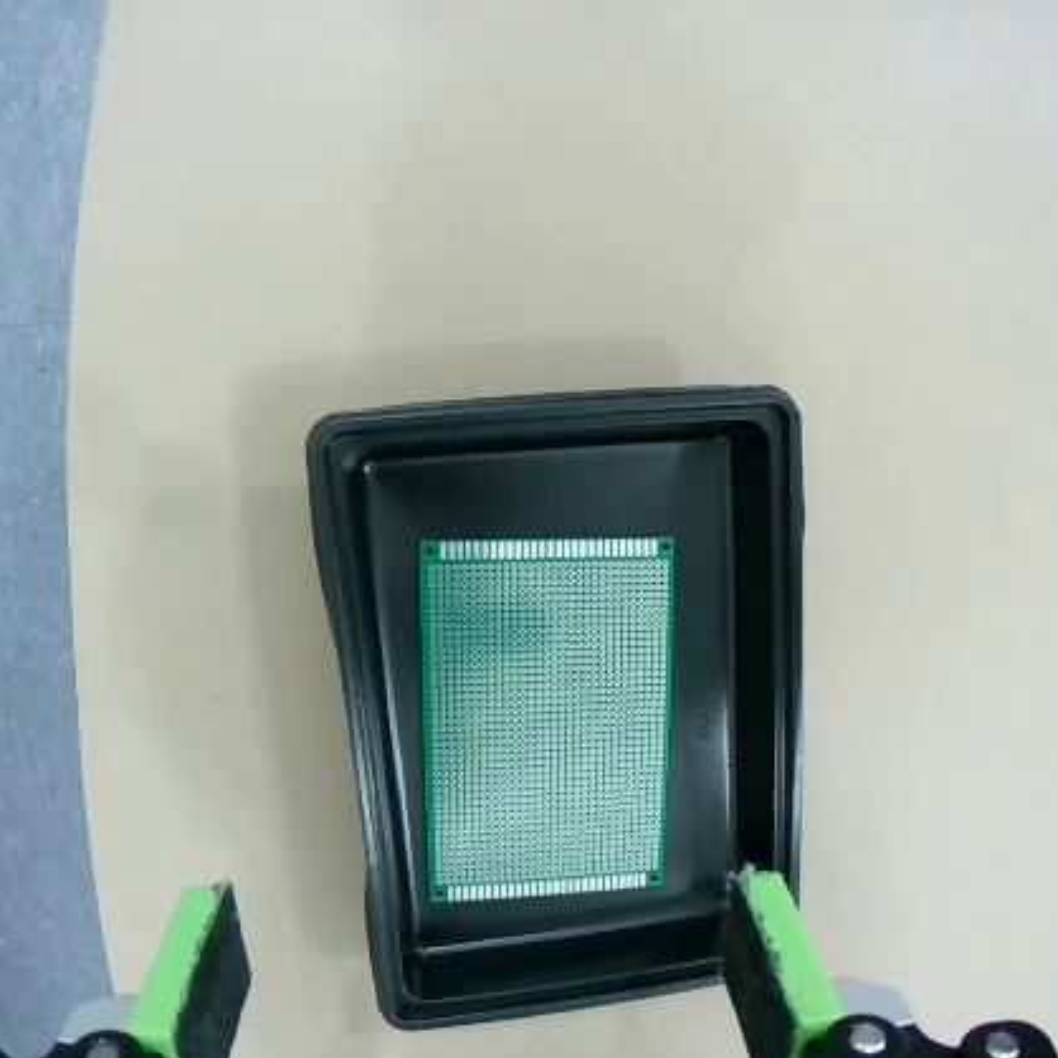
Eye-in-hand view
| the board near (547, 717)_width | 0.079 metres |
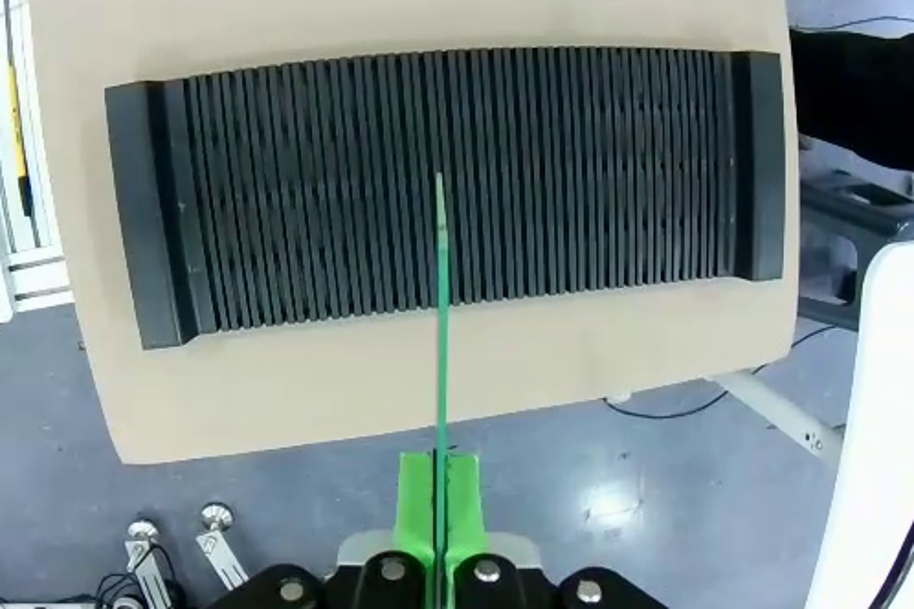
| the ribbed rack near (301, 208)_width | 0.177 metres |
